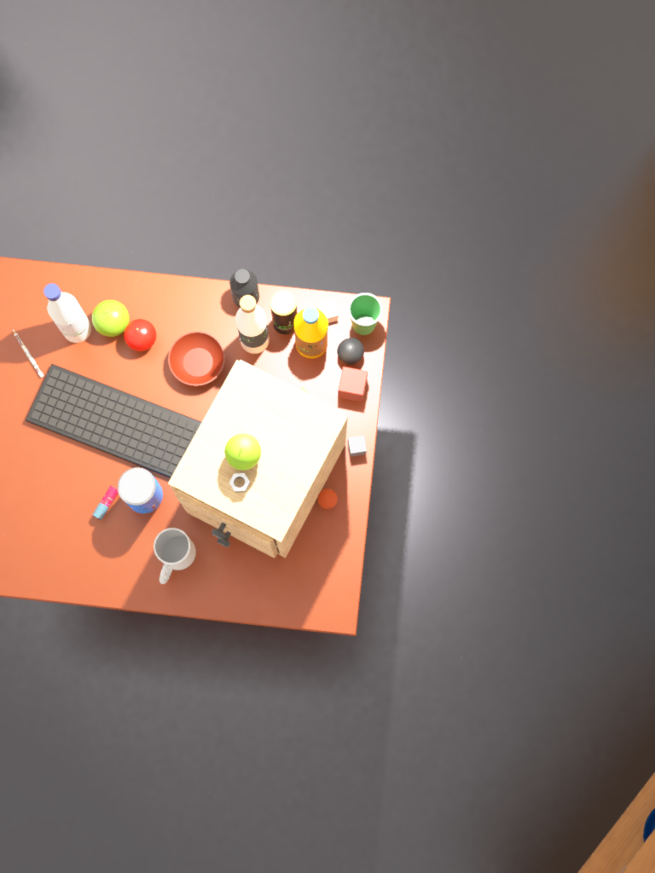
**Question:** Please determine how far apart the bottle at pixel x=252, y=326 and the spot at x=200, y=213 are. In cm, please. Answer in JSON.
**Answer:** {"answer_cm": 118}

**Question:** Can you see whether the keyboard at pixel x=113, y=421 or the spot at x=203, y=825 is farther from the camera? Answer in JSON.
**Answer:** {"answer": "spot at x=203, y=825"}

**Question:** How far is it from the keyboard at pixel x=113, y=421 over to the mug at pixel x=173, y=552? In cm, please. Answer in JSON.
**Answer:** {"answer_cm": 30}

**Question:** What's the depth of the mug at pixel x=173, y=552 in this frame? In cm, please. Answer in JSON.
**Answer:** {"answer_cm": 231}

**Question:** The bottle at pixel x=252, y=326 is how far from the camera? In cm, please. Answer in JSON.
**Answer:** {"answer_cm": 226}

**Question:** Tell me how far into the scene the spot at x=398, y=741 sits, measured from the camera. In cm, please. Answer in JSON.
**Answer:** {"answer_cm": 301}

